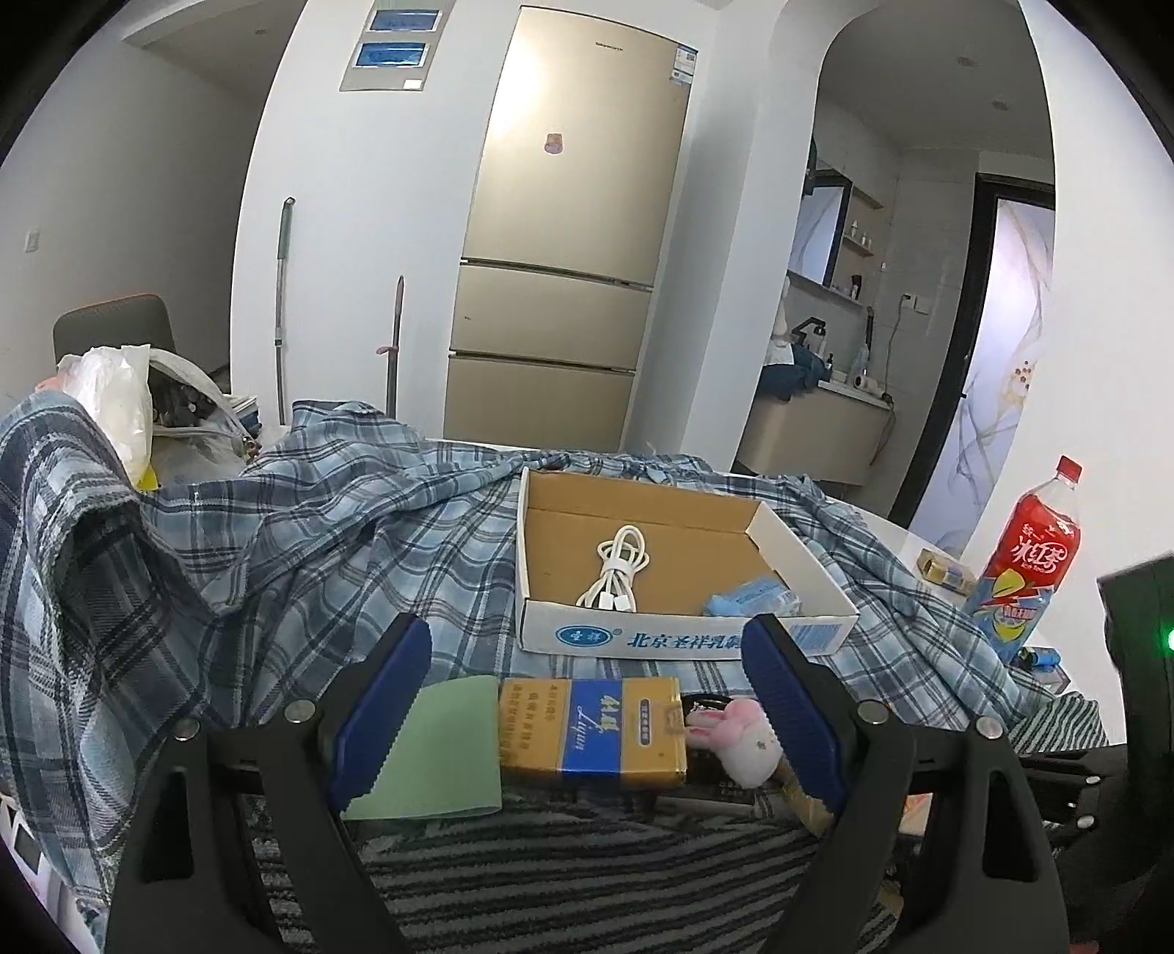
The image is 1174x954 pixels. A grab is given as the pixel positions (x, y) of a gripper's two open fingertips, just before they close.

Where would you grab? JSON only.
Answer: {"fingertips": [[598, 545], [633, 558]]}

